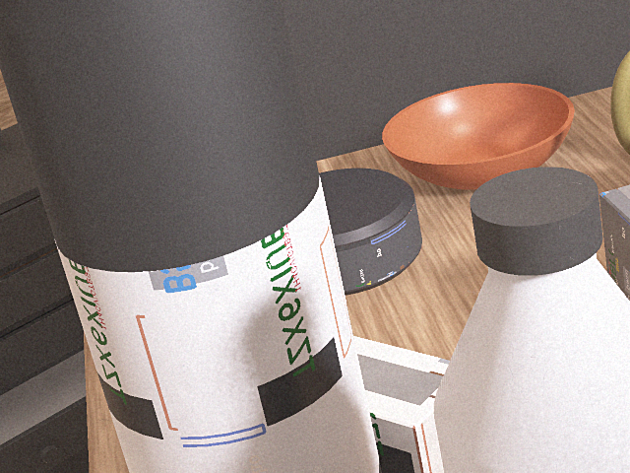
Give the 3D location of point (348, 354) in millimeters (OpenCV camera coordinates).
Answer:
(11, 40, 440)

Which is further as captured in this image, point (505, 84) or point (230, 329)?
point (505, 84)

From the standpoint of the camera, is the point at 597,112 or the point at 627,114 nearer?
the point at 627,114

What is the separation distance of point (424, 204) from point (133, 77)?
395 mm

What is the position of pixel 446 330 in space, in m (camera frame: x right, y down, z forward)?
(0.062, 0.044, 0.619)

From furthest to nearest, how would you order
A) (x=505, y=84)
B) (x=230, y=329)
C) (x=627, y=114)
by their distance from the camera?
(x=505, y=84) > (x=627, y=114) > (x=230, y=329)

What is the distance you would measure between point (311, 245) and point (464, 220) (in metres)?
0.31

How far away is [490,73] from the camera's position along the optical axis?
1.03 m

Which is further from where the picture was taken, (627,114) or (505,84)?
(505,84)

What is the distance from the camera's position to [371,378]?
0.53m

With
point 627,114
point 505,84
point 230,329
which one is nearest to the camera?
point 230,329

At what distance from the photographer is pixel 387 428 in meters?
0.51

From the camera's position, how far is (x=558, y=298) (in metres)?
0.31

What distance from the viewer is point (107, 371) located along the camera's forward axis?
1.389 feet

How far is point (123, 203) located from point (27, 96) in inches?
1.62

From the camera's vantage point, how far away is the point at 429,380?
0.52 m

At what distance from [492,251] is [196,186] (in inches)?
4.17

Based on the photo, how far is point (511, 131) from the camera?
30.86 inches

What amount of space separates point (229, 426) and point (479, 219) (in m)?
0.14

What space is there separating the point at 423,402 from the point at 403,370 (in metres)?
0.03

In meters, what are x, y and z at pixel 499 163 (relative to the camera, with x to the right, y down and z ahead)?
(0.099, -0.039, 0.703)

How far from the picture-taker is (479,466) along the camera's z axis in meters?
0.32

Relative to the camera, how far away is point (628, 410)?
309 mm
